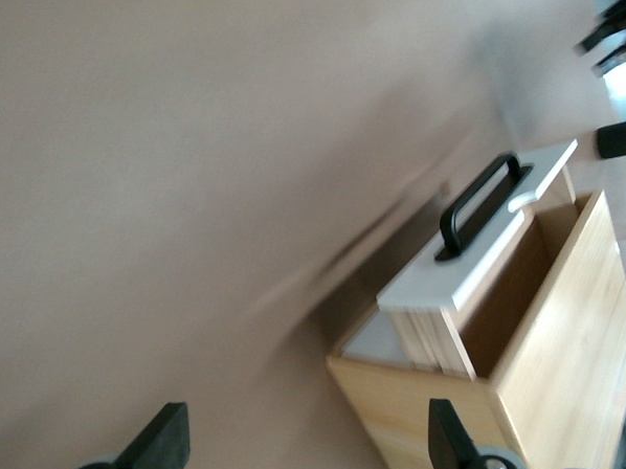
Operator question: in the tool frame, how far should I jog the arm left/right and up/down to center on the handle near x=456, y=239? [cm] 11.8cm right; 5.9cm up
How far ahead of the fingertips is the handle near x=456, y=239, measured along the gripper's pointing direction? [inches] 8.0in
